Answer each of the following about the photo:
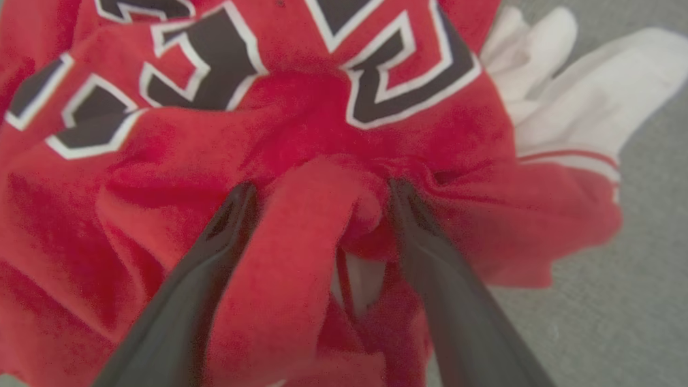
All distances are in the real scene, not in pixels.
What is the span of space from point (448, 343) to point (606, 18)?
146 mm

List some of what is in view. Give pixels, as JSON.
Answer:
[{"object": "garment", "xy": [287, 108]}, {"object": "white sleeve", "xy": [585, 96]}]

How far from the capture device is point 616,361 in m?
0.135

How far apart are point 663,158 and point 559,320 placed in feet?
0.253

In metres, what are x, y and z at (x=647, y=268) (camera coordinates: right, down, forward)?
(0.120, 0.030, 0.132)

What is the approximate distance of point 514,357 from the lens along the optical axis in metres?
0.059

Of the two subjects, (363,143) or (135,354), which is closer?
(135,354)

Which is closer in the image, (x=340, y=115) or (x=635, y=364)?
(x=340, y=115)

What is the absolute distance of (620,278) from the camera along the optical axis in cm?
13.3

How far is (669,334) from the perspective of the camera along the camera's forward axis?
13.4cm

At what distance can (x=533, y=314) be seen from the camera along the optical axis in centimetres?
13.5

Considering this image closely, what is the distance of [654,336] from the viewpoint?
0.134 metres

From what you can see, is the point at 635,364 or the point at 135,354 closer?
the point at 135,354

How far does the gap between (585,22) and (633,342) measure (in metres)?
0.130

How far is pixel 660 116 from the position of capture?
0.425 ft

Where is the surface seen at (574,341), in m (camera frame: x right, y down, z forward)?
(0.091, 0.058, 0.135)

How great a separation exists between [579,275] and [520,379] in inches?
3.94

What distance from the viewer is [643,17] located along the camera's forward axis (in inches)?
5.06
